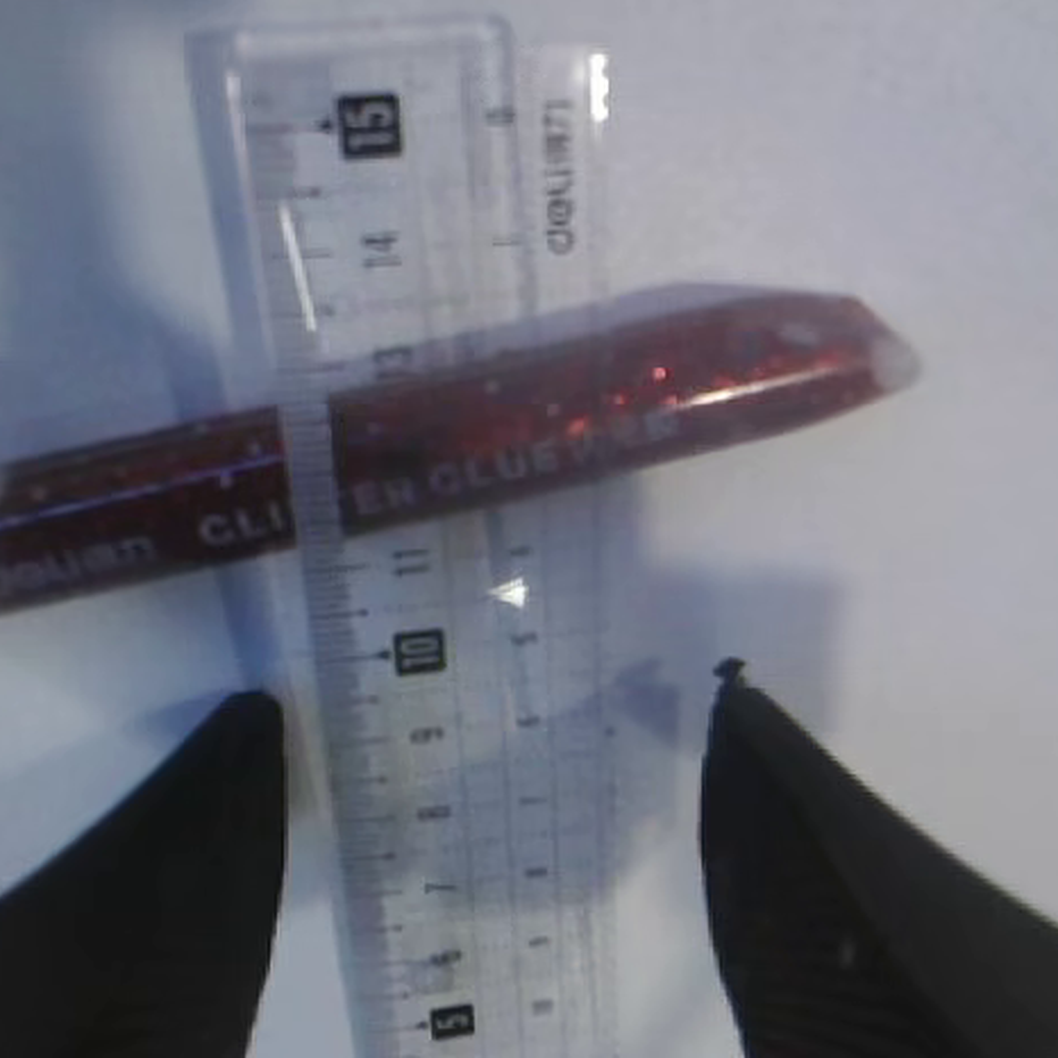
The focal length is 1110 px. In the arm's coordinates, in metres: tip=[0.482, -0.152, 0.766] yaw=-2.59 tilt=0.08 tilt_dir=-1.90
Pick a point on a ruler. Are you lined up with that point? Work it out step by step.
Ruler: at (466, 791)
Going straight down, the gripper lands at: (496, 770)
Gap right in the picture ≈ -0.004 m
Gap up in the picture ≈ 0.000 m
Picture right, in the arm's axes = (cos(yaw), sin(yaw)) = (cos(-2.59), sin(-2.59)) = (-0.852, -0.524)
Picture up, in the arm's axes = (-sin(yaw), cos(yaw)) = (0.524, -0.852)
Move = gap right · picture right + gap up · picture up = -0.004 · (-0.852, -0.524) + 0.000 · (0.524, -0.852) = (0.003, 0.002) m
Goal = tip + move = (0.482, -0.152) + (0.003, 0.002) = (0.485, -0.150) m
Distance to move = √(0.003² + 0.002²) = 0.004 m
Lined up (within 0.02 m)? 0.004 < 0.02, so yes
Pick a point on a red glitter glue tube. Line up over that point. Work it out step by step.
Red glitter glue tube: at (44, 530)
Going straight down, the gripper lands at: (496, 770)
Gap right in the picture ≈ -0.042 m
Gap up in the picture ≈ 0.032 m
Picture right, in the arm's axes = (cos(yaw), sin(yaw)) = (cos(-2.59), sin(-2.59)) = (-0.852, -0.524)
Picture up, in the arm's axes = (-sin(yaw), cos(yaw)) = (0.524, -0.852)
Move = gap right · picture right + gap up · picture up = -0.042 · (-0.852, -0.524) + 0.032 · (0.524, -0.852) = (0.053, -0.005) m
Goal = tip + move = (0.482, -0.152) + (0.053, -0.005) = (0.535, -0.157) m
Distance to move = √(0.053² + (-0.005)²) = 0.053 m
Lined up before the move (within 0.02 m)? 0.053 ≥ 0.02, so no
